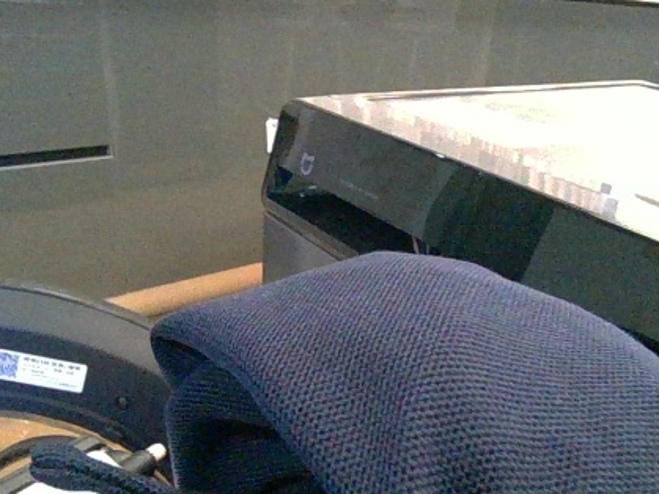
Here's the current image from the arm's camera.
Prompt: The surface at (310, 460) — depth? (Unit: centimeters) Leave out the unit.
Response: 6.7

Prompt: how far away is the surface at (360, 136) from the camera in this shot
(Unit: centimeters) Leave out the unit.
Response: 41.6

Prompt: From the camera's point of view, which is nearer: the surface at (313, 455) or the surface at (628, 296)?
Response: surface at (313, 455)

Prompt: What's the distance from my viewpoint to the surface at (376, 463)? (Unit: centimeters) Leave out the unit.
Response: 6.4

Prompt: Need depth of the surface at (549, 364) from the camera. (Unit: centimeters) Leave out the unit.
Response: 7.7

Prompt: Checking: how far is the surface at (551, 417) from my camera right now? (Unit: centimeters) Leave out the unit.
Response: 6.9

